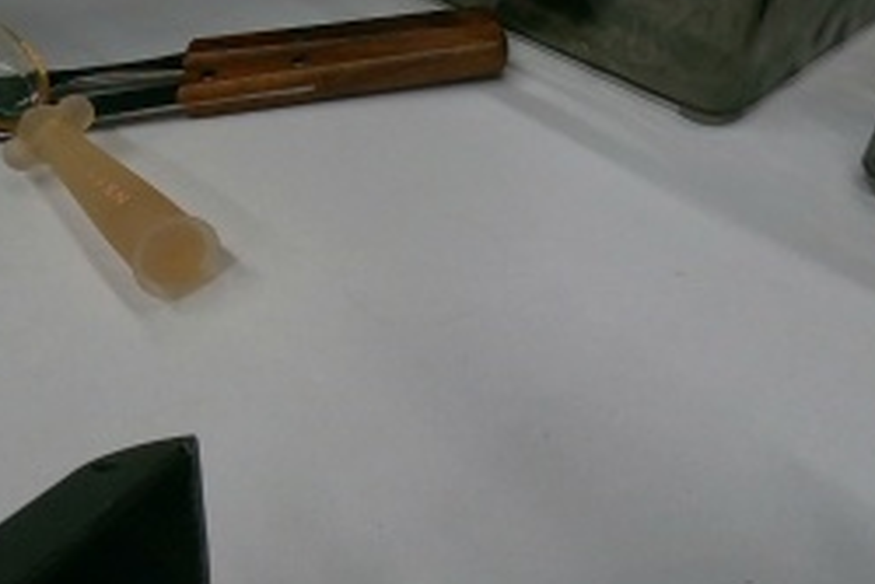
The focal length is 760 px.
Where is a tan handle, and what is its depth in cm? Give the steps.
Location: (274, 68)
Endpoints: (184, 80), (507, 36)
Span in pixels = √((507 − 184)² + (80 − 36)²) = 326 px
True span ≈ 9.7 cm
Distance = focal length × true span / span in pixels = 760 × 9.7 / 326 = 22.6 cm
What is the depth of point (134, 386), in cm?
16.4
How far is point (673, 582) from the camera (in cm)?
13.1
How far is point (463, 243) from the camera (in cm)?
18.8
